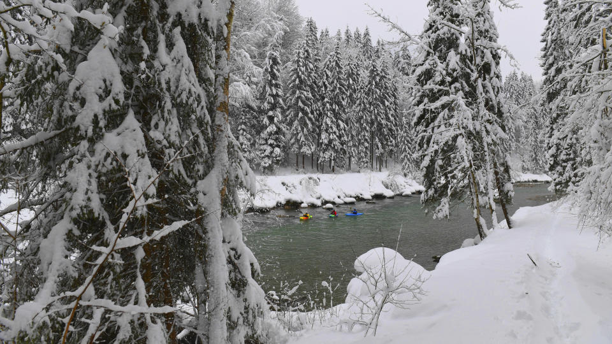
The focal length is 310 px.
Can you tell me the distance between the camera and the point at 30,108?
10.3 ft

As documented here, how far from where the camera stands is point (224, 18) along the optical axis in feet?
12.3

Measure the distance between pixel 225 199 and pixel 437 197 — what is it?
42.0 feet

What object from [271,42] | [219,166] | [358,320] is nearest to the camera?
[219,166]

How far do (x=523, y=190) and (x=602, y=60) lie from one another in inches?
1514

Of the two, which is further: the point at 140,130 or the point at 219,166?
the point at 219,166

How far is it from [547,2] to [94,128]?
94.4ft

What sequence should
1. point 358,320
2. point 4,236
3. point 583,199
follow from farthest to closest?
point 583,199 > point 358,320 > point 4,236

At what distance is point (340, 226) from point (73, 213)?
1829 cm

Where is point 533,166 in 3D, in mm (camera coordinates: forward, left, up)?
(54719, -39570, 943)

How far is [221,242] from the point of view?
3605mm

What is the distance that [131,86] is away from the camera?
130 inches

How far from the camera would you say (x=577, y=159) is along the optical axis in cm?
690

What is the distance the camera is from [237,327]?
12.6 feet

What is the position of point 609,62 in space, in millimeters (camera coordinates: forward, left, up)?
(6156, -5950, 2154)

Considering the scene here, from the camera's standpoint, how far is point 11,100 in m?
3.13

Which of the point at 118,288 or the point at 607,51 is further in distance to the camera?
the point at 607,51

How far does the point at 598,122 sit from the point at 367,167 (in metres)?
37.9

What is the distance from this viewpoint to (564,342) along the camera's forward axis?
4609 millimetres

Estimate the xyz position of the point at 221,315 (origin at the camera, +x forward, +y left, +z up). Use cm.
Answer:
(344, 92, -157)

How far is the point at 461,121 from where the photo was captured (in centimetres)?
1208

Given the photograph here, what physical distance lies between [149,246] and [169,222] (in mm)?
409

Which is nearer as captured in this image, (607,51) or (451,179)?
(607,51)
